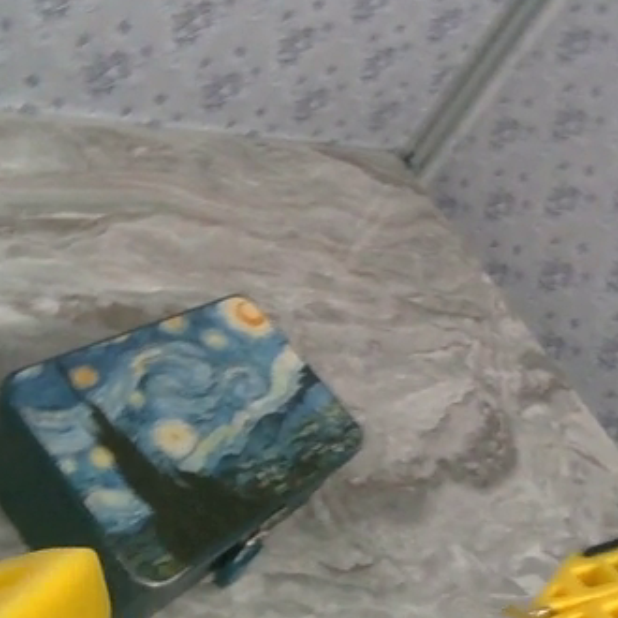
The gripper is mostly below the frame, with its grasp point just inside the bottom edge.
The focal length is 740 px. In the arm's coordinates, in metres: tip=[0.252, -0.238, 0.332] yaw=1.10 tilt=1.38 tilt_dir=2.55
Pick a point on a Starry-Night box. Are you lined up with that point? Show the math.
Starry-Night box: pixel (175, 435)
Going straight down, the gripper lands: below the image
Error right in the image ≈ 0.003 m
Error up in the image ≈ 0.207 m
Image right, in the arm's axes = (cos(yaw), sin(yaw)) = (cos(1.10), sin(1.10)) = (0.454, 0.891)
Image up, in the arm's axes = (-sin(yaw), cos(yaw)) = (-0.891, 0.454)
Move = error right * image right + error up * image up = 0.003 * (0.454, 0.891) + 0.207 * (-0.891, 0.454) = (-0.183, 0.097) m
Target = tip + move = (0.252, -0.238) + (-0.183, 0.097) = (0.069, -0.141) m
Length of the move = sqrt((-0.183)^2 + 0.097^2) = 0.207 m
Lined up (within 0.02 m)? 0.207 >= 0.02, so no
